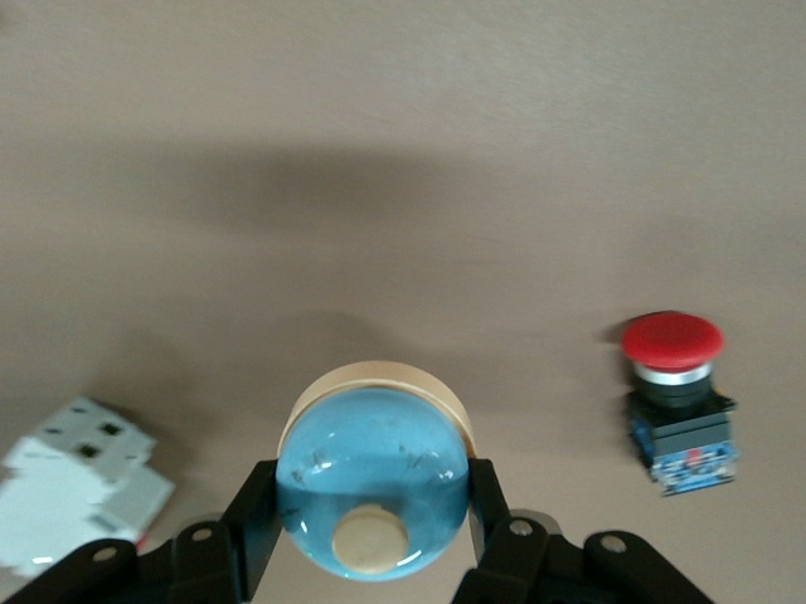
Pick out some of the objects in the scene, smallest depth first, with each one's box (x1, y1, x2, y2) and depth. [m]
- red emergency stop button: [622, 312, 724, 374], 0.199 m
- white circuit breaker: [0, 398, 174, 576], 0.214 m

